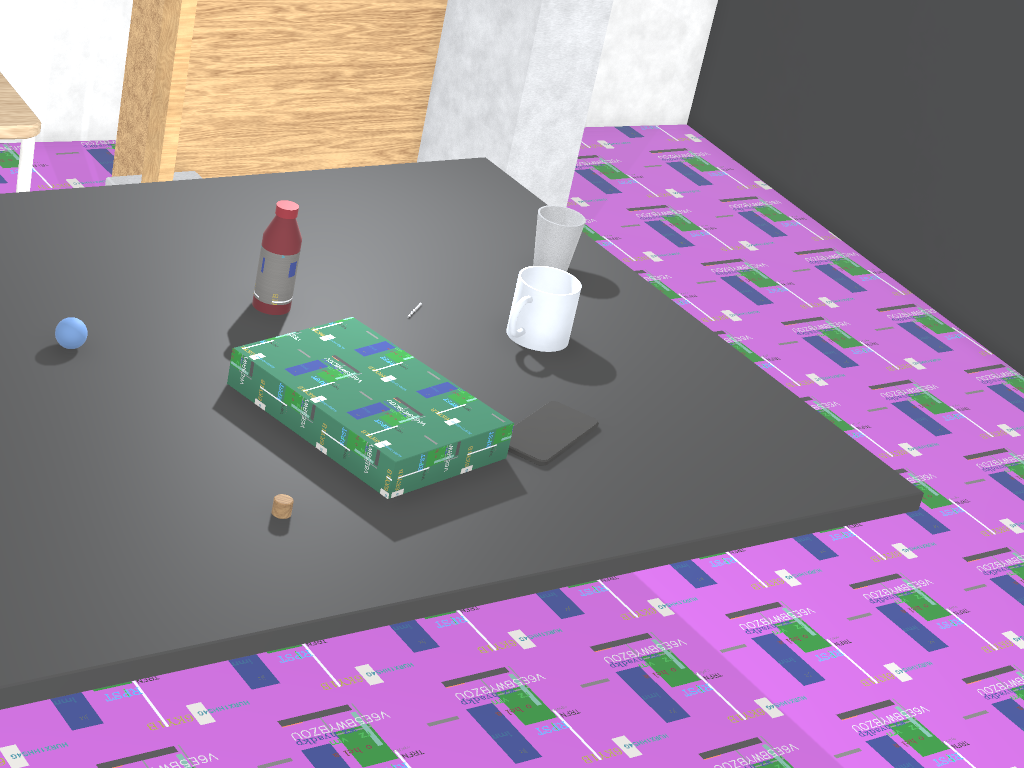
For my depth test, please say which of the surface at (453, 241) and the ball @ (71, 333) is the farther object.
the surface at (453, 241)
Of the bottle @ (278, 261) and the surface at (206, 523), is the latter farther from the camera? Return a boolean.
false
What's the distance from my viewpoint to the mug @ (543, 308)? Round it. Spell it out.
ten feet
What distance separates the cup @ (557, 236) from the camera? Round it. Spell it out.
ten feet
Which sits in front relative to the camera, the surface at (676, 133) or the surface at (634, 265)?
the surface at (634, 265)
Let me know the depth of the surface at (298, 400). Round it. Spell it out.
nine feet
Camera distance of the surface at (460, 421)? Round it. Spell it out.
nine feet
